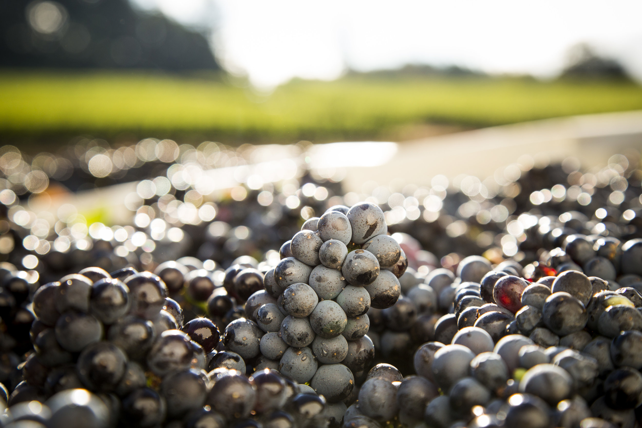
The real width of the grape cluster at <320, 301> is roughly 55 millimetres.
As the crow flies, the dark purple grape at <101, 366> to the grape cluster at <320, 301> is 69 millimetres.
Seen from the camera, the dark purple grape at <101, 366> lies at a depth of 140 millimetres.
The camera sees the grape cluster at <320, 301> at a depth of 170 millimetres.
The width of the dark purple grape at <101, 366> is 13 millimetres.
